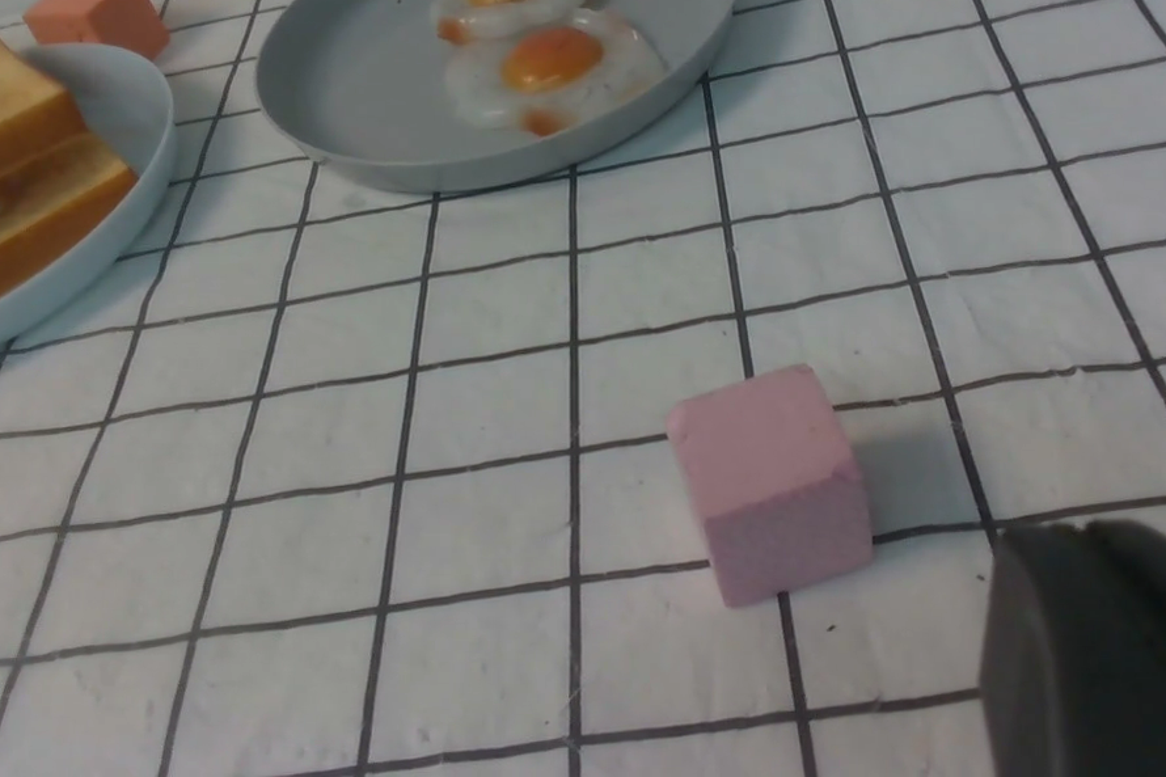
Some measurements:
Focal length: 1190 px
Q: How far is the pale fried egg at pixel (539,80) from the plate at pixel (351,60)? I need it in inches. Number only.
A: 3.6
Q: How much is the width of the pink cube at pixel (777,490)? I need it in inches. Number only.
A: 1.4
